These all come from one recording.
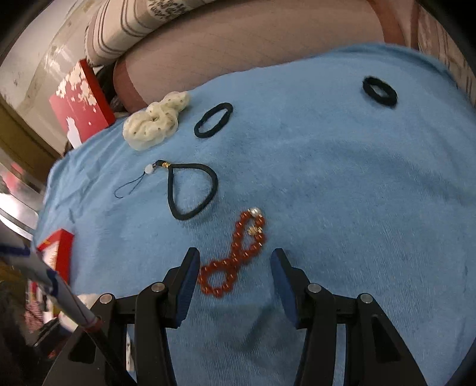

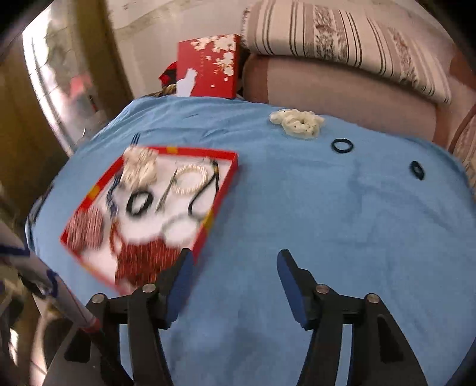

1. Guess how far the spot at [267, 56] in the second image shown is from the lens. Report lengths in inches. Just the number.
17.5
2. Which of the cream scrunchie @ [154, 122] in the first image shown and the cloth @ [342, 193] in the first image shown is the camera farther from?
cream scrunchie
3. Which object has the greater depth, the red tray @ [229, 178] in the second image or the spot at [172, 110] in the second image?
spot at [172, 110] in the second image
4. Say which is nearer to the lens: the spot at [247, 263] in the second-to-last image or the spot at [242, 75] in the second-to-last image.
spot at [247, 263] in the second-to-last image
